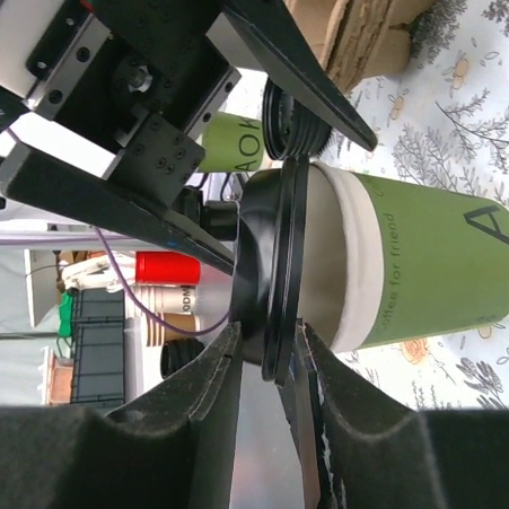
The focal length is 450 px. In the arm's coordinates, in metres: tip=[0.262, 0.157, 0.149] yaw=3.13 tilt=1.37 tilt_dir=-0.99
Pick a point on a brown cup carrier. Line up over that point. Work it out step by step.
Brown cup carrier: pixel (363, 42)
Going straight down, the gripper lands at: (268, 332)
Offset right in the picture: about -0.073 m, ignoring height (the point only appears right of the landing spot because of the viewpoint)
Offset up in the picture: about 0.164 m
Picture right, in the arm's axes = (cos(yaw), sin(yaw)) = (cos(3.13), sin(3.13)) = (-1.000, 0.012)
Picture up, in the arm's axes = (-sin(yaw), cos(yaw)) = (-0.012, -1.000)
Move = offset right * picture right + offset up * picture up = -0.073 * (-1.000, 0.012) + 0.164 * (-0.012, -1.000) = (0.071, -0.165) m
Target = tip + move = (0.262, 0.157) + (0.071, -0.165) = (0.333, -0.008) m
Length of the move = sqrt(0.071^2 + (-0.165)^2) = 0.180 m
Already lined up (within 0.02 m)? 0.180 >= 0.02, so no
